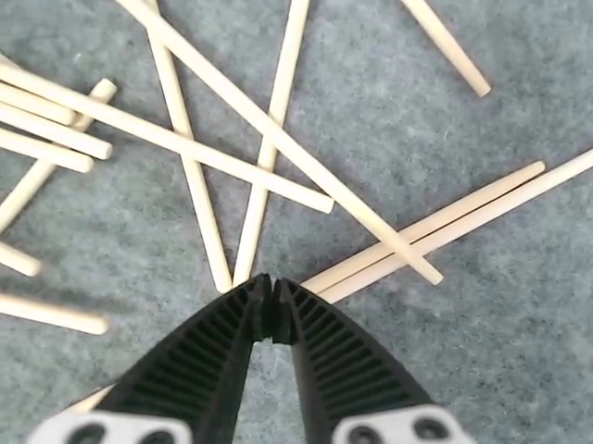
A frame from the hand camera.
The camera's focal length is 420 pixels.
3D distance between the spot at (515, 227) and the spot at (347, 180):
6.5 centimetres
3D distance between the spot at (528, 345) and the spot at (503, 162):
6.9 centimetres
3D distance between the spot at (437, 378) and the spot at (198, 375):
10.3 centimetres
